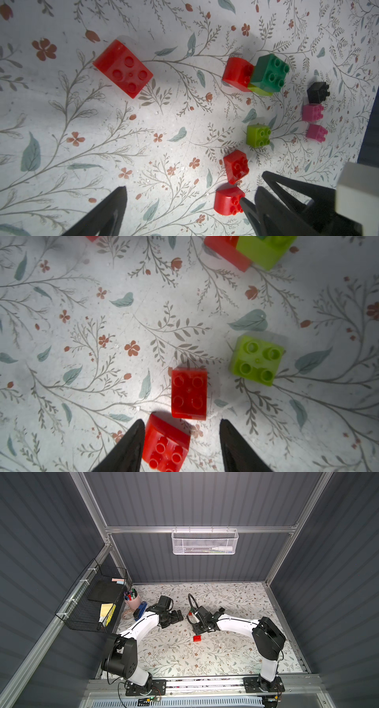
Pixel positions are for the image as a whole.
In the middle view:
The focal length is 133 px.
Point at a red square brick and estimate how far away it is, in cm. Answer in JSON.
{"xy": [189, 393], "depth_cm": 11.6}
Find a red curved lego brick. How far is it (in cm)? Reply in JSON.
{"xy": [166, 444], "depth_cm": 12.0}
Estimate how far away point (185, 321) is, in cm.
13.3
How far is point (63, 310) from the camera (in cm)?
15.6
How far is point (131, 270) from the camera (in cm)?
14.1
